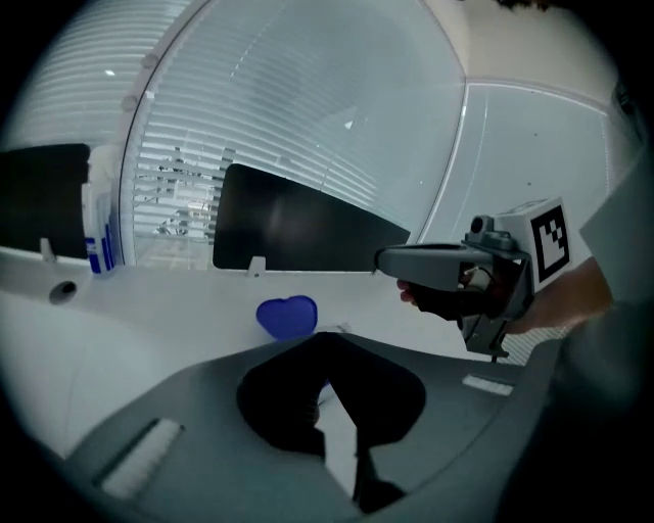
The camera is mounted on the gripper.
Is the spot at pixel column 309, row 258 out past 60 cm from the camera?
a. Yes
b. No

b

Compute the depth of the spot at pixel column 236, row 331 in camera coordinates.
a. 21.7 cm
b. 75.2 cm
c. 32.8 cm
d. 49.7 cm

a

Find the depth of the spot at pixel column 260, row 326.
a. 51.5 cm
b. 24.6 cm
c. 107.7 cm

b

So is the spot at pixel column 400, row 320 further from the camera than 22 cm, would you say?
a. No
b. Yes

b

depth from camera for the spot at pixel column 345, row 202
a. 41.6 cm
b. 23.6 cm

a

